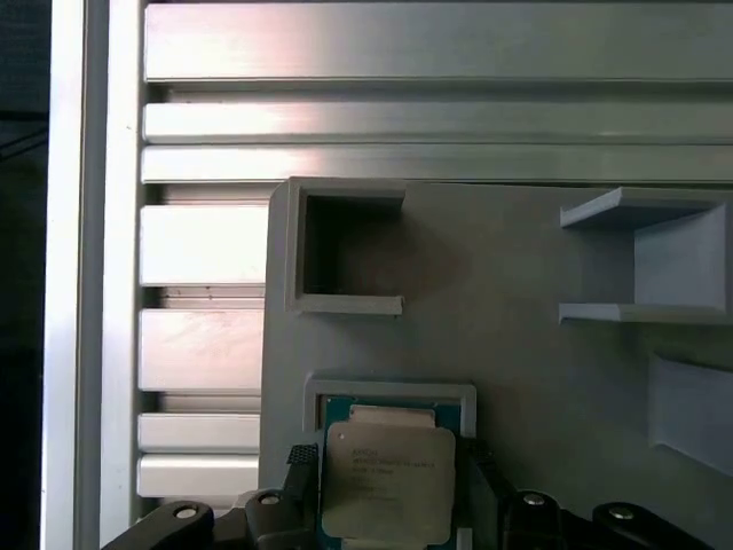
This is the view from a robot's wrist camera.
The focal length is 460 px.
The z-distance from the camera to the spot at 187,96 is 18.0 centimetres.
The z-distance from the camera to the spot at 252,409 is 17.4 centimetres.
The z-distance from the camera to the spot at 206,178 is 17.6 centimetres.
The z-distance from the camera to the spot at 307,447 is 14.7 centimetres.
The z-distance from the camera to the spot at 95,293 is 17.6 centimetres.
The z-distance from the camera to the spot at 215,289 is 17.6 centimetres.
